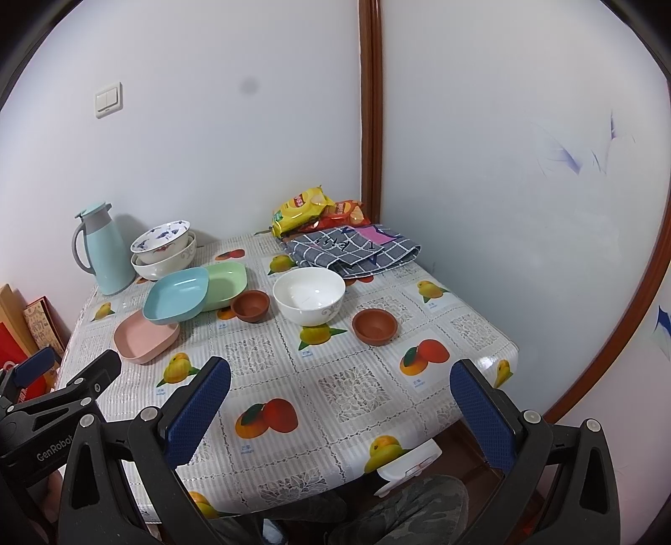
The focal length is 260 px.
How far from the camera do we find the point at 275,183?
0.732m

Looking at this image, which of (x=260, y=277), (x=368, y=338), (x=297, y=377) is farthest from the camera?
(x=260, y=277)

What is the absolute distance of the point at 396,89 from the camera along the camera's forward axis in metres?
0.597

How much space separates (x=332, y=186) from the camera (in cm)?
82.8

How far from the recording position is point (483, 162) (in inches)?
17.97

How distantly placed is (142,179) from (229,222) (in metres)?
0.316

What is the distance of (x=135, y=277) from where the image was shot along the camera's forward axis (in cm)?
56.2

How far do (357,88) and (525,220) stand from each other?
2.165ft

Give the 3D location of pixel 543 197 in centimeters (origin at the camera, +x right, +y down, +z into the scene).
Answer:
(38.1, -16.6, 35.3)

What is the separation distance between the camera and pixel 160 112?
1.489 feet

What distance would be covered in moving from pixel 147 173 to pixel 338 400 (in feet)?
2.436

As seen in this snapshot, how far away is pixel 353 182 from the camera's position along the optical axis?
853 millimetres

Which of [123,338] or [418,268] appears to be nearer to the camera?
[123,338]

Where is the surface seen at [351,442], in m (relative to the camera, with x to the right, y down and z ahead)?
(0.013, 0.189, 0.271)

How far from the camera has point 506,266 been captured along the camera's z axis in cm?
48.6

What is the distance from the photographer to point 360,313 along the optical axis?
0.420 m

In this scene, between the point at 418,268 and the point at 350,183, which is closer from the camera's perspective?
the point at 418,268

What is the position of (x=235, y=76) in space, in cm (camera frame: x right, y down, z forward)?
(-29.5, -58.7, 49.8)

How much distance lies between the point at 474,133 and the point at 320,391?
1.939 ft

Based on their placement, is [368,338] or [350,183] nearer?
[368,338]

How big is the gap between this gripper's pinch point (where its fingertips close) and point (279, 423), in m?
0.226

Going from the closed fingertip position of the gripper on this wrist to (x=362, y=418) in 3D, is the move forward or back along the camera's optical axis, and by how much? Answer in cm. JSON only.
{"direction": "forward", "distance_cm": 16.9}

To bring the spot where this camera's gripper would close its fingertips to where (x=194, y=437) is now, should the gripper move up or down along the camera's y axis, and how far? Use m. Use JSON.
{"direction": "down", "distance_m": 0.017}

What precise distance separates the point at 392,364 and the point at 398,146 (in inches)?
25.15

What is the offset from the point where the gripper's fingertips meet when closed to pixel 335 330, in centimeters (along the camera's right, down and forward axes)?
(-0.9, 3.7, 30.0)

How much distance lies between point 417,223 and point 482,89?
439 mm

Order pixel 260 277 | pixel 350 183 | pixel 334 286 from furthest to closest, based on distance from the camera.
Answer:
pixel 350 183 > pixel 260 277 > pixel 334 286
